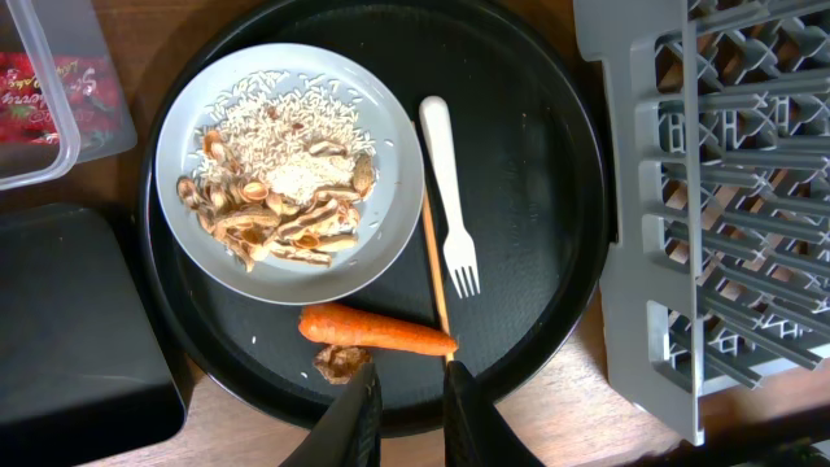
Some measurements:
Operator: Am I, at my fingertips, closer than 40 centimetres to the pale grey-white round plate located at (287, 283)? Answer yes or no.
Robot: yes
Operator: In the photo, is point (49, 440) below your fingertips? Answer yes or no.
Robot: yes
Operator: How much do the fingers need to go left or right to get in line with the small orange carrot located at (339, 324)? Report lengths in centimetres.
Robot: left: 5.8 centimetres
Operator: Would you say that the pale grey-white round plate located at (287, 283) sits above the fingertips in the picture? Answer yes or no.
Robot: yes
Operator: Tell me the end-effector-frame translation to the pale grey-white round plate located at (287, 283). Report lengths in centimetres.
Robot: left: 10.0 centimetres / down: 10.6 centimetres / forward: 20.7 centimetres
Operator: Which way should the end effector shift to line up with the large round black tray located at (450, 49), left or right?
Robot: right
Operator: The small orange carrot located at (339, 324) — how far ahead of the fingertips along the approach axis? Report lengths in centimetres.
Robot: approx. 18.6 centimetres
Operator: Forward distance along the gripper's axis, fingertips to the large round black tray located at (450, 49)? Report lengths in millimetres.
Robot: approx. 273 millimetres
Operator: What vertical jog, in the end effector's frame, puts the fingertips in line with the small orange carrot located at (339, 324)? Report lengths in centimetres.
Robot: down: 13.0 centimetres
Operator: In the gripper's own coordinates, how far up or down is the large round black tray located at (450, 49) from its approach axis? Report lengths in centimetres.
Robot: up: 5.8 centimetres
